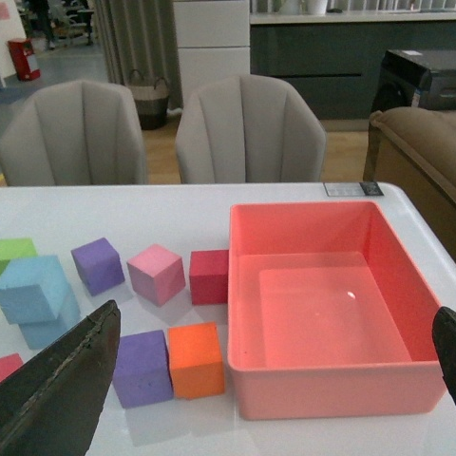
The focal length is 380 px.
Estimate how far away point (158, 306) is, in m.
0.589
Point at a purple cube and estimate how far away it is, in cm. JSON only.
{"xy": [141, 379], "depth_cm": 41.9}
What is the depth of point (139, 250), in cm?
71.5
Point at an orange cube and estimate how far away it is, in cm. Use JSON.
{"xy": [195, 355], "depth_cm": 43.3}
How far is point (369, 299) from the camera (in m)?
0.588
